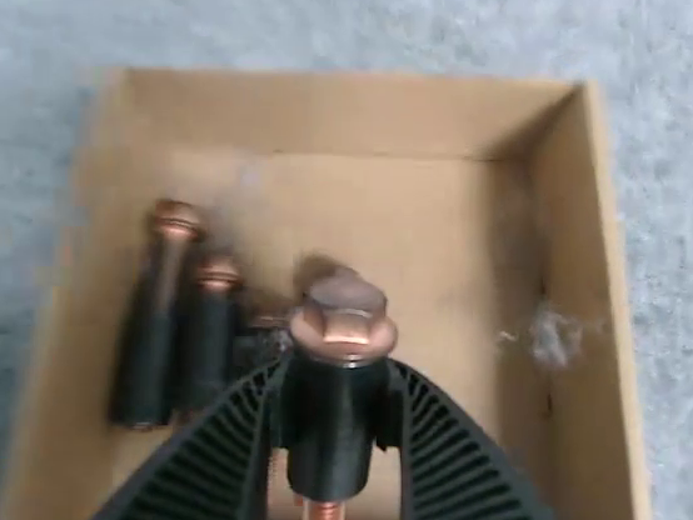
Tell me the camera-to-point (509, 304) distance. 20.5 centimetres
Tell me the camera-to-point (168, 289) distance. 18.8 centimetres
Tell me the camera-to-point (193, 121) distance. 20.2 centimetres
